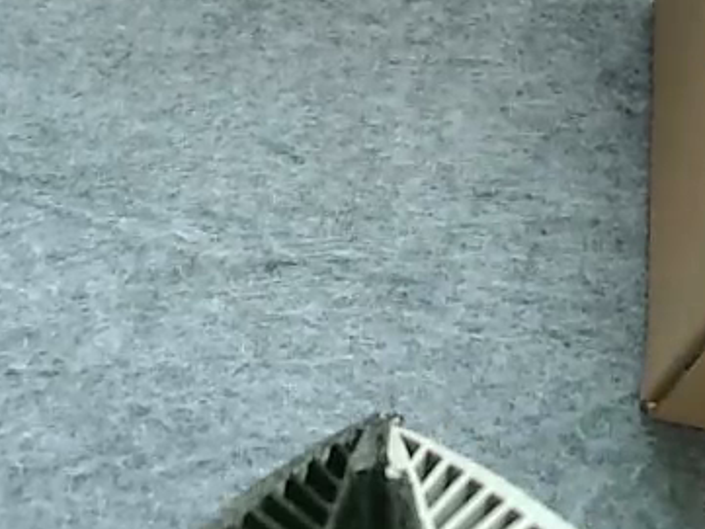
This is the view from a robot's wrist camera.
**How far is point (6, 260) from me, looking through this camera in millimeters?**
215 mm.

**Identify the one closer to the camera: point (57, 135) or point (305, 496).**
Point (305, 496).

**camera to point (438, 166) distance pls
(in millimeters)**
236 mm.

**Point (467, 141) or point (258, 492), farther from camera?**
Point (467, 141).

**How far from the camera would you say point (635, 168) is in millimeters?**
239 mm.

